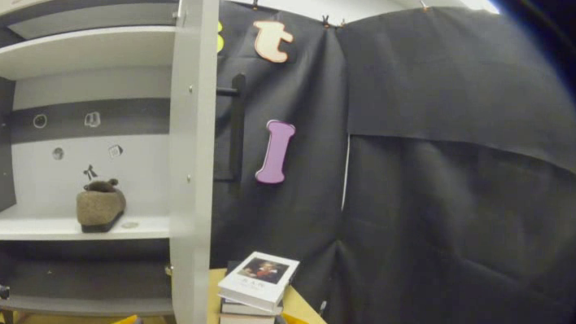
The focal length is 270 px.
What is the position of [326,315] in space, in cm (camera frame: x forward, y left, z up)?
(121.1, -28.1, -92.2)

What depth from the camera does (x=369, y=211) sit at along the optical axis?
1.12 meters

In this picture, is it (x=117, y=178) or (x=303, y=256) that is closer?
(x=117, y=178)

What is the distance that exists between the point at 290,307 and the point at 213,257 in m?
0.45

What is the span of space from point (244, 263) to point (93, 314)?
494 millimetres

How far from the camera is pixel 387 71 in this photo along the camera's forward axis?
1053 millimetres

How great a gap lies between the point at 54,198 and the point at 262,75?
3.156 feet

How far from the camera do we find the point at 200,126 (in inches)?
7.96

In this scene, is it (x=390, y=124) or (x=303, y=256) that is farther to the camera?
(x=303, y=256)

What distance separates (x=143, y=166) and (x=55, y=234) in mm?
364

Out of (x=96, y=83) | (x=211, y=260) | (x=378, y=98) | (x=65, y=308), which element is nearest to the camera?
(x=65, y=308)

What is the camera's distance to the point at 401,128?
3.288 ft

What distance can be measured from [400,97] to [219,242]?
1040 mm

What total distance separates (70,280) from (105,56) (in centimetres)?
66.2

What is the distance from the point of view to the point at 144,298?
423 mm

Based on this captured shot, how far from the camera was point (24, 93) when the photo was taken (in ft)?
1.45

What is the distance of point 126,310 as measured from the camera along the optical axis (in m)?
0.36

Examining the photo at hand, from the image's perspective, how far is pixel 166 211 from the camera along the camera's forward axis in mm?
572

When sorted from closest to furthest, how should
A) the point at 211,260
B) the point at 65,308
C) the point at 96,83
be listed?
the point at 65,308 < the point at 96,83 < the point at 211,260

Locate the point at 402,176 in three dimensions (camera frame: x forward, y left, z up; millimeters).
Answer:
(998, -475, -37)

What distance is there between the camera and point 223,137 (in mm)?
1009

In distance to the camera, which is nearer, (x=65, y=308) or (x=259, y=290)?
(x=65, y=308)

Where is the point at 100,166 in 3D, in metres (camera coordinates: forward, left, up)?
(0.589, 0.511, 0.011)
